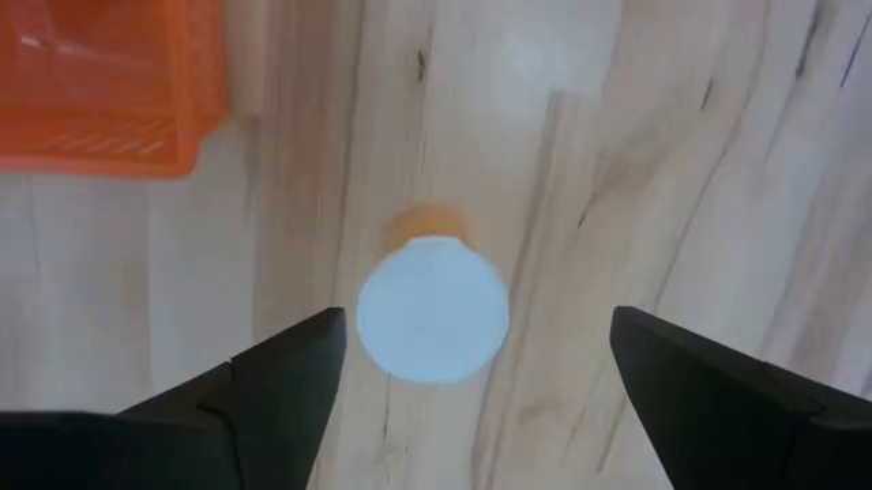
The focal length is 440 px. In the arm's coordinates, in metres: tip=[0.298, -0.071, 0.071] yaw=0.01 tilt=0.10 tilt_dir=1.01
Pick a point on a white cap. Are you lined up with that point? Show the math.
White cap: at (433, 297)
Going straight down, the gripper lands at: (471, 294)
Error right in the picture: about -0.011 m
Error up in the picture: about -0.001 m
Picture right, in the arm's axes = (cos(yaw), sin(yaw)) = (cos(0.01), sin(0.01)) = (1.000, 0.010)
Picture up, in the arm's axes = (-sin(yaw), cos(yaw)) = (-0.010, 1.000)
Move = error right * picture right + error up * picture up = -0.011 * (1.000, 0.010) + (-0.001) * (-0.010, 1.000) = (-0.011, -0.001) m
Target = tip + move = (0.298, -0.071) + (-0.011, -0.001) = (0.287, -0.072) m
Distance to move = sqrt((-0.011)^2 + (-0.001)^2) = 0.011 m
Lined up (within 0.02 m)? 0.011 < 0.02, so yes
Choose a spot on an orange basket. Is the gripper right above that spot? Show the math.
Orange basket: at (113, 86)
Going straight down, the gripper lands at: (471, 294)
Error right in the picture: about -0.128 m
Error up in the picture: about 0.061 m
Picture right, in the arm's axes = (cos(yaw), sin(yaw)) = (cos(0.01), sin(0.01)) = (1.000, 0.010)
Picture up, in the arm's axes = (-sin(yaw), cos(yaw)) = (-0.010, 1.000)
Move = error right * picture right + error up * picture up = -0.128 * (1.000, 0.010) + 0.061 * (-0.010, 1.000) = (-0.129, 0.060) m
Target = tip + move = (0.298, -0.071) + (-0.129, 0.060) = (0.169, -0.011) m
Distance to move = sqrt((-0.129)^2 + 0.060^2) = 0.142 m
Lined up (within 0.02 m)? 0.142 >= 0.02, so no
